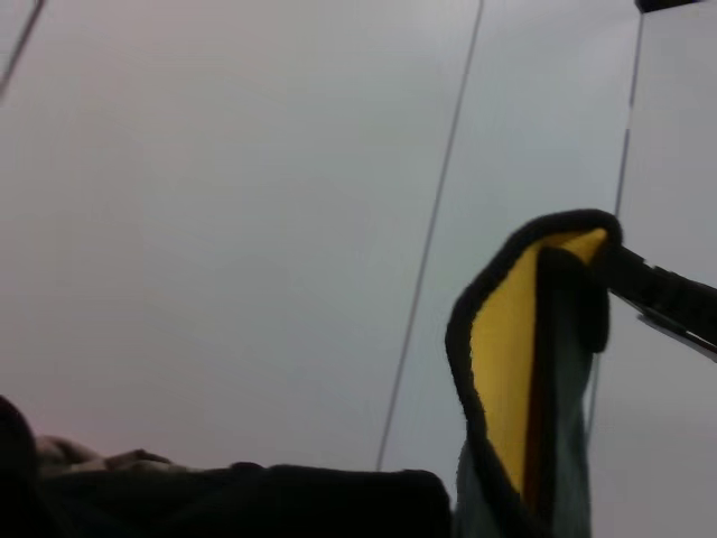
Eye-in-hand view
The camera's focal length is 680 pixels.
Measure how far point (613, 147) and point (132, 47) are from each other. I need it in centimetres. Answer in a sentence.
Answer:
Point (613, 147) and point (132, 47) are 71.2 cm apart.
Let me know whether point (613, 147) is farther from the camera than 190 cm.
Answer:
no
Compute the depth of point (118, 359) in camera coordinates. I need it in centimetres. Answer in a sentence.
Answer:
Looking through the camera, point (118, 359) is about 42.0 cm away.
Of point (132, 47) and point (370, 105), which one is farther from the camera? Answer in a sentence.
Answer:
Out of point (370, 105) and point (132, 47), the one further from the camera is point (370, 105).
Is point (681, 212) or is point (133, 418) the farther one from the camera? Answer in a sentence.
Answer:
Given point (681, 212) and point (133, 418), the farther one from the lens is point (681, 212).
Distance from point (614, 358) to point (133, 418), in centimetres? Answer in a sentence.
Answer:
The direct distance between point (133, 418) and point (614, 358) works out to 64.2 cm.
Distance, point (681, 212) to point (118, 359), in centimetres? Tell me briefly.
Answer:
Straight-line distance, point (681, 212) to point (118, 359): 74.0 cm.
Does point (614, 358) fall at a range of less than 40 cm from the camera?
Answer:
no
